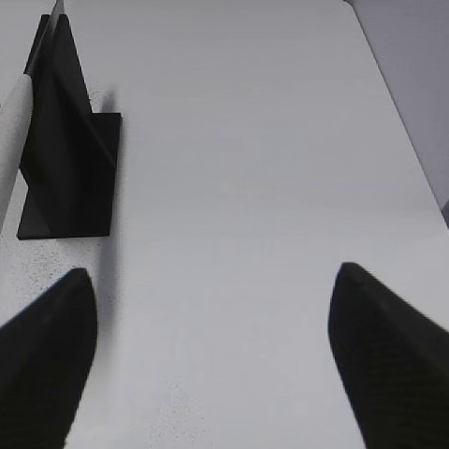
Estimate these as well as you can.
Compared with the jaws, the black stand at (67, 167) is off to the left.
The camera's distance to the black stand at (67, 167) comes out to 376 millimeters.
